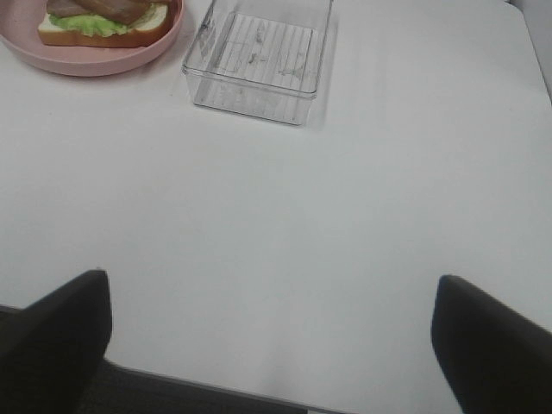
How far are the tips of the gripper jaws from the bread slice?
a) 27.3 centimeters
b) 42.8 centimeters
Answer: b
